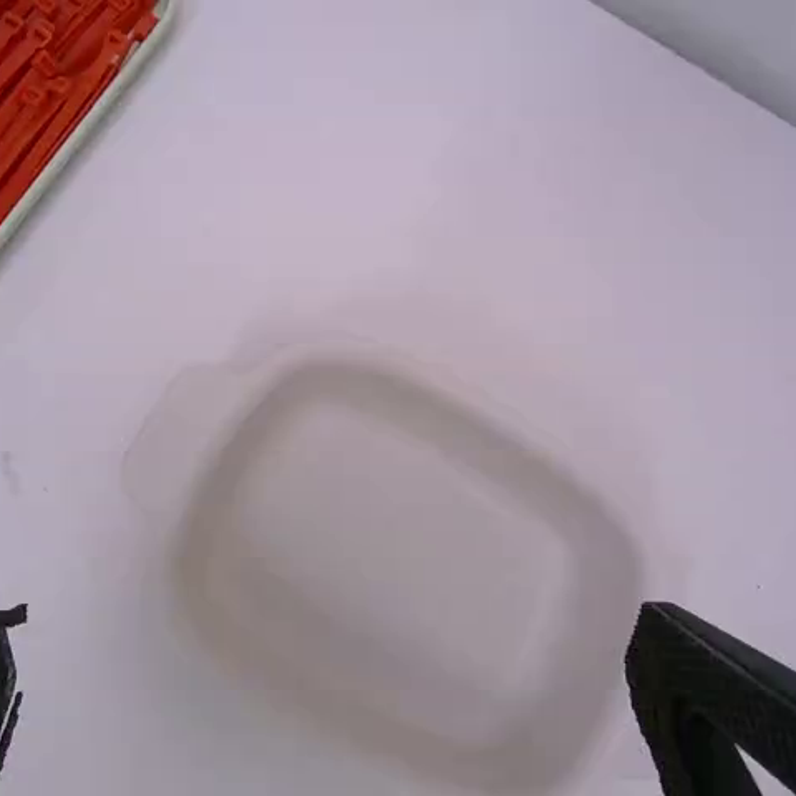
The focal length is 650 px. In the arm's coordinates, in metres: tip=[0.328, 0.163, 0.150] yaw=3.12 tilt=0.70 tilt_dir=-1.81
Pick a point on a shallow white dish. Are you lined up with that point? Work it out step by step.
Shallow white dish: pixel (405, 549)
Where the gripper would land if it went straight down: (251, 587)
Offset right in the image ≈ 0.067 m
Offset up in the image ≈ 0.014 m
Image right, in the arm's axes = (cos(yaw), sin(yaw)) = (cos(3.12), sin(3.12)) = (-1.000, 0.022)
Image up, in the arm's axes = (-sin(yaw), cos(yaw)) = (-0.022, -1.000)
Move = offset right × image right + offset up × image up = 0.067 × (-1.000, 0.022) + 0.014 × (-0.022, -1.000) = (-0.067, -0.013) m
Goal = tip + move = (0.328, 0.163) + (-0.067, -0.013) = (0.261, 0.150) m
Distance to move = √((-0.067)² + (-0.013)²) = 0.068 m
Lined up (within 0.02 m)? 0.068 ≥ 0.02, so no
